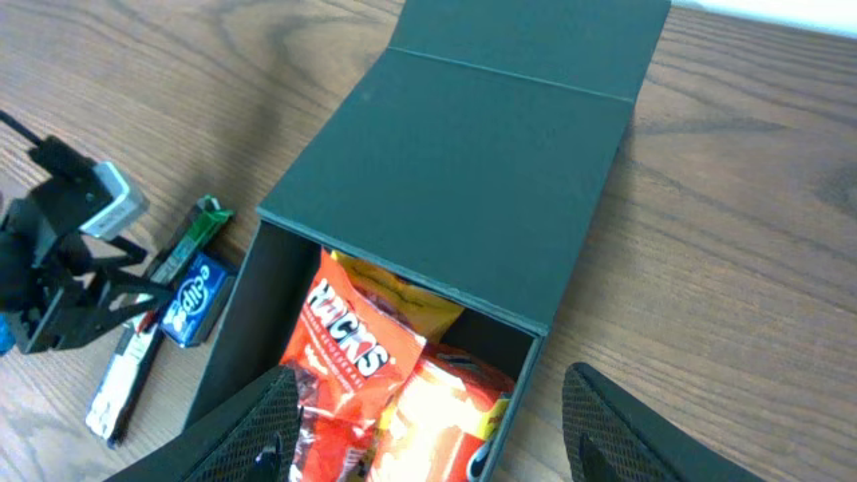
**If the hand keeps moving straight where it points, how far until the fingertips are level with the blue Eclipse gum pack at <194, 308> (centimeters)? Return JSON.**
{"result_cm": 23.7}

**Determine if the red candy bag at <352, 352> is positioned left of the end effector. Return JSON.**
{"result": true}

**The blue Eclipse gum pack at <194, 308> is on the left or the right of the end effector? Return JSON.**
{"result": "left"}

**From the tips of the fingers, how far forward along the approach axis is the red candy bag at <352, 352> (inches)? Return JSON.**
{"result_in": 5.8}

